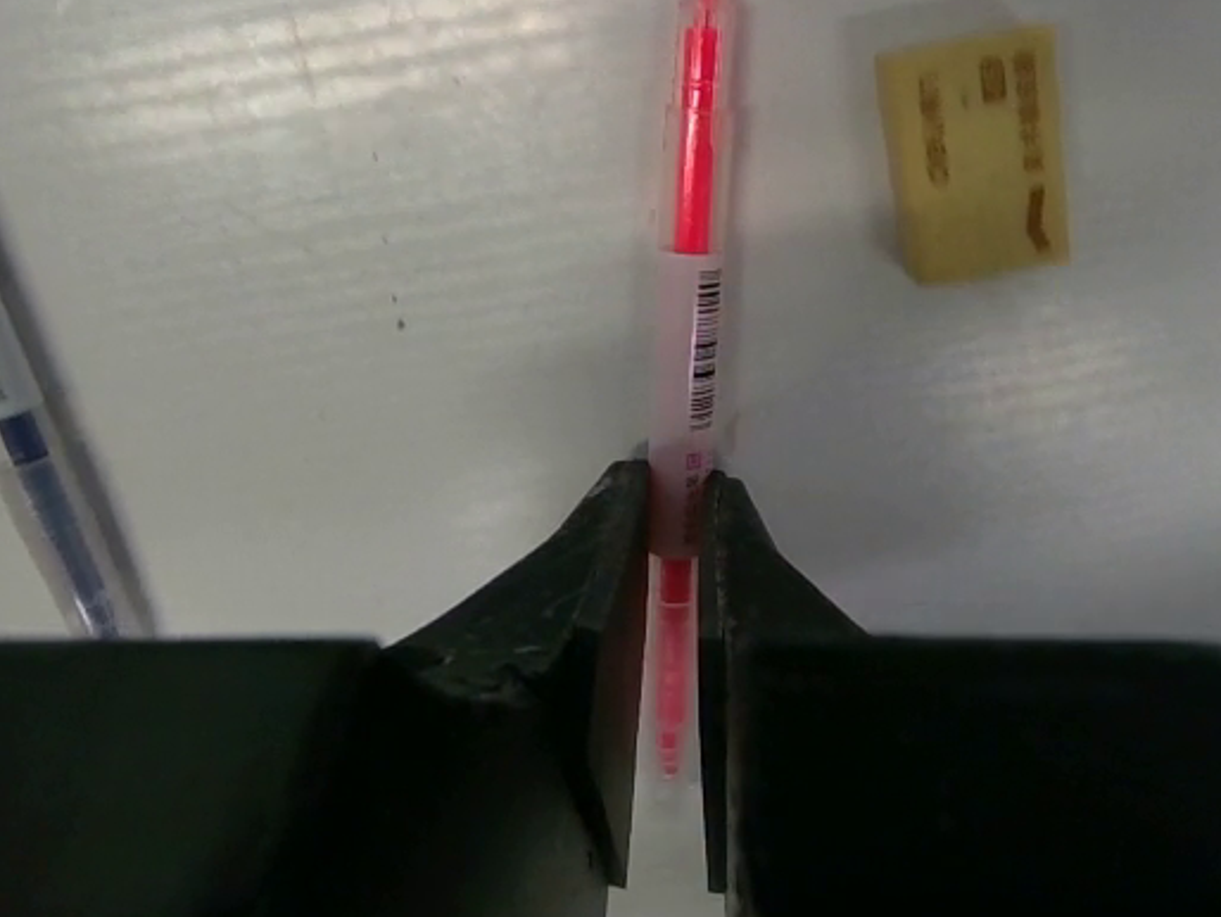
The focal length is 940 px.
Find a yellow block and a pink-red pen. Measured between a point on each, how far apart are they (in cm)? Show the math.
Yellow block: at (968, 105), depth ≈ 12.4 cm
Pink-red pen: at (682, 416), depth ≈ 14.2 cm
Gap across the image ≈ 5.7 cm
Depth gap = 14.2 - 12.4 = 1.8 cm
Straight-line distance = √(gap across the image² + depth gap²) = √(5.7² + 1.8²) = 6.0 cm
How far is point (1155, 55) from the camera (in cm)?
13.3
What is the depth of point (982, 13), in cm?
13.0
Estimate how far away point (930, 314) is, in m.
0.145
